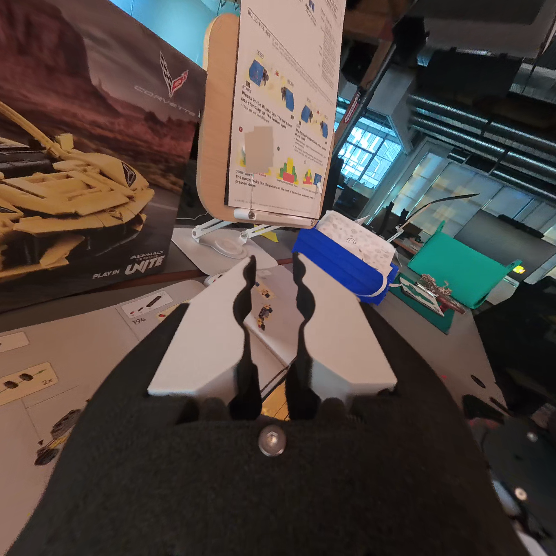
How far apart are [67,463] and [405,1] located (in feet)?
16.322

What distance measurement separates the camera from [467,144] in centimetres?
498.6

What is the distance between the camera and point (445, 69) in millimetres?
660

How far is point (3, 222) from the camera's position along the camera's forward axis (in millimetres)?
181

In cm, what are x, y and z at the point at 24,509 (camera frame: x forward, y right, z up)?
(13.5, -14.7, -13.4)

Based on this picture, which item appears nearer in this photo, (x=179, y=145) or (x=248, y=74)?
(x=179, y=145)

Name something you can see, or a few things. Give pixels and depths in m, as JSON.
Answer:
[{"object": "blue bin", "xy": [337, 264], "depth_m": 0.628}, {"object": "open instruction booklet", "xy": [75, 355], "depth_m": 0.213}]

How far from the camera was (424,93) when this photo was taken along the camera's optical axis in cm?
470.3

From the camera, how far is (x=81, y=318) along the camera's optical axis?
0.242m

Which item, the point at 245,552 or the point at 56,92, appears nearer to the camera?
the point at 245,552

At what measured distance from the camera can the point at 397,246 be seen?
124.83 inches

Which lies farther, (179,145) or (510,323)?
(510,323)

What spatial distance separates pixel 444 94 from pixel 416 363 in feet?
21.930

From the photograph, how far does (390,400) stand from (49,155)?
272 millimetres

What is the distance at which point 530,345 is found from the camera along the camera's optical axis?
104.1 cm

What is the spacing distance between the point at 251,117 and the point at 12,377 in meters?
0.375

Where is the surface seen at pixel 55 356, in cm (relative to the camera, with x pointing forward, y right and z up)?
(20.5, -19.6, -6.9)

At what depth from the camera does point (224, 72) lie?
27.9 cm
